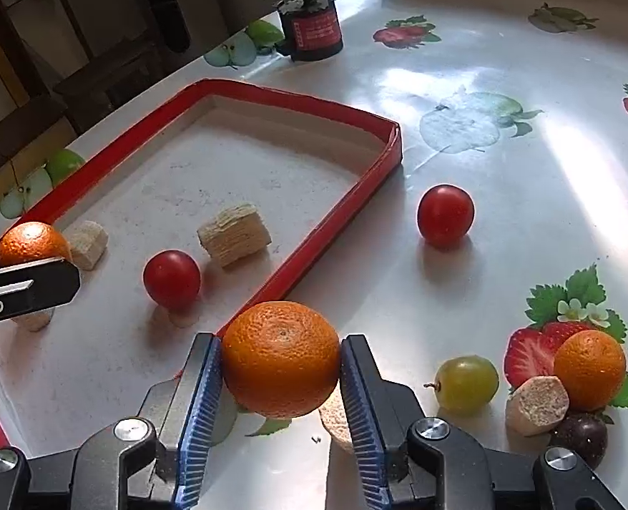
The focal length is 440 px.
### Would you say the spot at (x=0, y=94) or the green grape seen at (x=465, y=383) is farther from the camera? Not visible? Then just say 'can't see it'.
the spot at (x=0, y=94)

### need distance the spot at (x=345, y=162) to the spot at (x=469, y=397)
18.2 cm

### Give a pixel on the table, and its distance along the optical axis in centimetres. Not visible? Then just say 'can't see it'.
(x=588, y=197), 23.9 cm

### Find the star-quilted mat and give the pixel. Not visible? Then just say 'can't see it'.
can't see it

